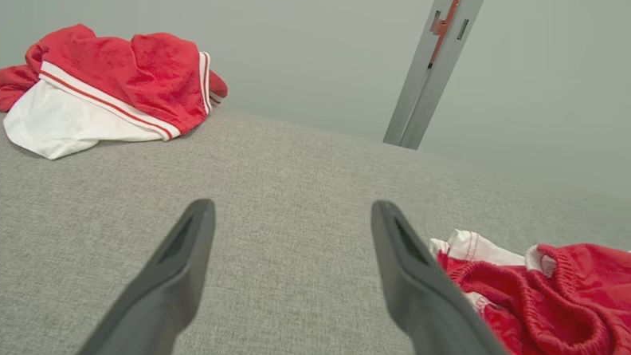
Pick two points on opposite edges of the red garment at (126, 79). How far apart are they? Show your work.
Actual size ≈ 22.5 cm
Endpoints: (26, 62), (224, 96)
Size in pixels = sqrt((224 - 26)^2 + (96 - 62)^2) = 201 px
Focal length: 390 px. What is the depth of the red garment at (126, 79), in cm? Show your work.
Depth = focal length * actual size / size in pixels = 390 * 22.5 / 201 = 43.7 cm
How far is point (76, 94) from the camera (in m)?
0.377
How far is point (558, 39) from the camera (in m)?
0.661
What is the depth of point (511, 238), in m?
0.334
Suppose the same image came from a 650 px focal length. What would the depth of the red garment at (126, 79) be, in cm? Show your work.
Depth = focal length * actual size / size in pixels = 650 * 22.5 / 201 = 72.8 cm
